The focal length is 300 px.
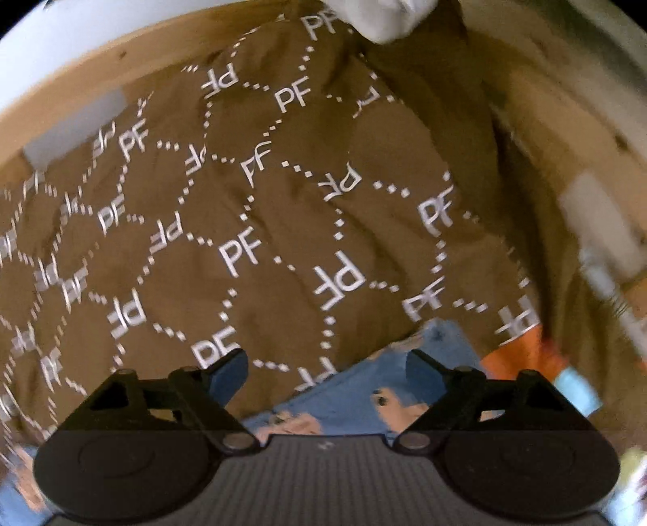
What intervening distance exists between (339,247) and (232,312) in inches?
3.14

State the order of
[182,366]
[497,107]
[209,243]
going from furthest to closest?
1. [497,107]
2. [209,243]
3. [182,366]

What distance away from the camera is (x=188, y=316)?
182 millimetres

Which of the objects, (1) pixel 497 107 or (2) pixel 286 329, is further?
(1) pixel 497 107

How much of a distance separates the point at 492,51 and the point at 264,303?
35.4 centimetres

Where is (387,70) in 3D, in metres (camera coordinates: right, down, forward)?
(0.047, -0.163, 0.190)

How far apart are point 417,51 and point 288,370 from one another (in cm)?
26.9

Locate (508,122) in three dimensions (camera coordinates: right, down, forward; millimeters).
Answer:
(193, -167, 245)

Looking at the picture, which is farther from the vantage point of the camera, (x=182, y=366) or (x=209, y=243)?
(x=209, y=243)

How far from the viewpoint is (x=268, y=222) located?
0.186 metres

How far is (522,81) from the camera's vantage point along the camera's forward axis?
0.720 feet

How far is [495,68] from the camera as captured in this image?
23.5 cm

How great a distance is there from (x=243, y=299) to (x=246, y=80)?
0.570 ft

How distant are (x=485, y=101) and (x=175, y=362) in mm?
335

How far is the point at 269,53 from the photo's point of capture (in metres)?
0.187

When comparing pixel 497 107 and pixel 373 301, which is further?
pixel 497 107

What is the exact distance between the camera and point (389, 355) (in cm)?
19.0

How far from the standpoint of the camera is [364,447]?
2.20 inches

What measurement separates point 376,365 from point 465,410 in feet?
0.408

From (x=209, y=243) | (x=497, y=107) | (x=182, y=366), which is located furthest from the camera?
(x=497, y=107)

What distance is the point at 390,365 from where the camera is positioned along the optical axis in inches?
7.45

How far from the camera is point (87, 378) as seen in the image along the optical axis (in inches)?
6.15

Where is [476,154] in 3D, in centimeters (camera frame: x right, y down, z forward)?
(12.6, -10.4, 21.5)
